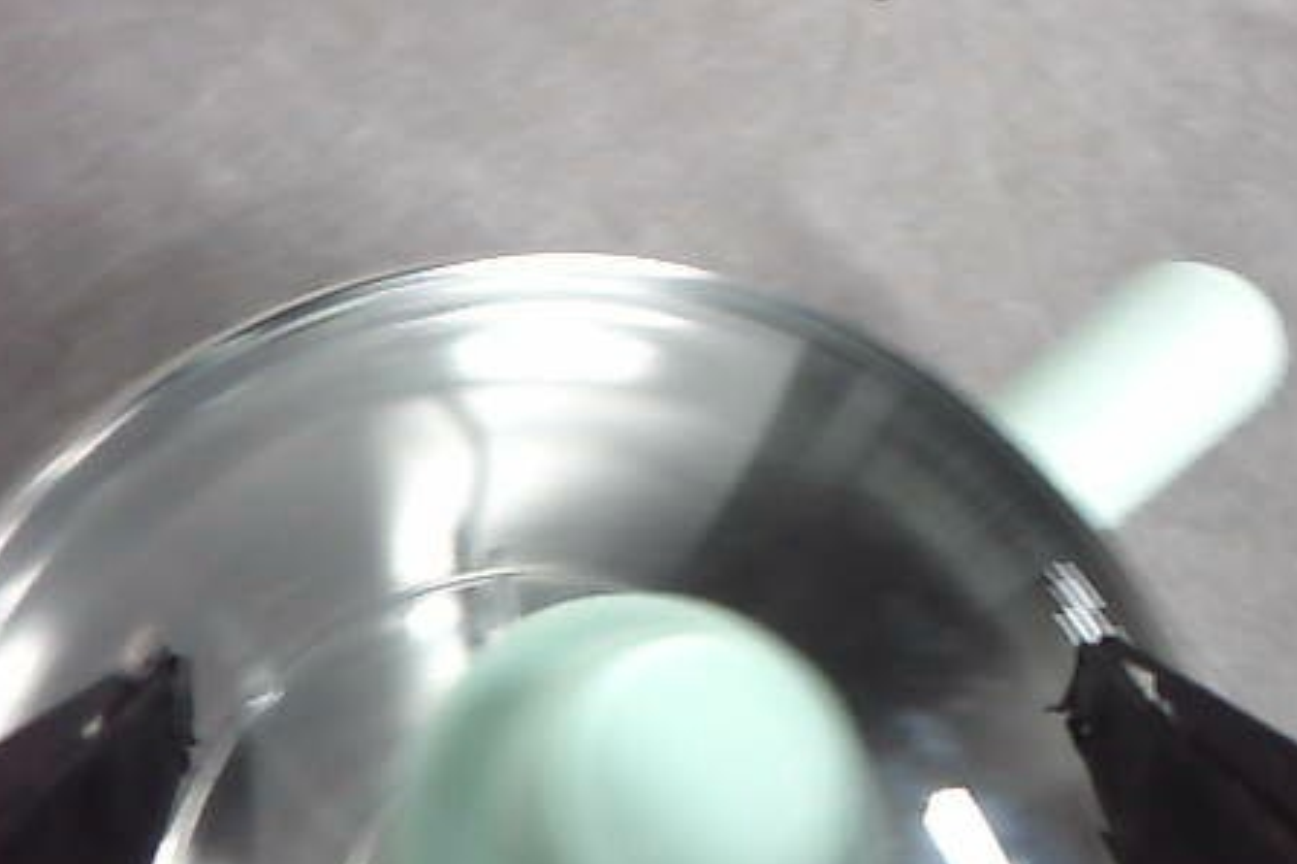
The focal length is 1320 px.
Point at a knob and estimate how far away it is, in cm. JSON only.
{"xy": [647, 827], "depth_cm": 11.0}
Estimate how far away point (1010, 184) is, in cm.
40.0
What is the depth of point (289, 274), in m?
0.337
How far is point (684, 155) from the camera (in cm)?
38.0
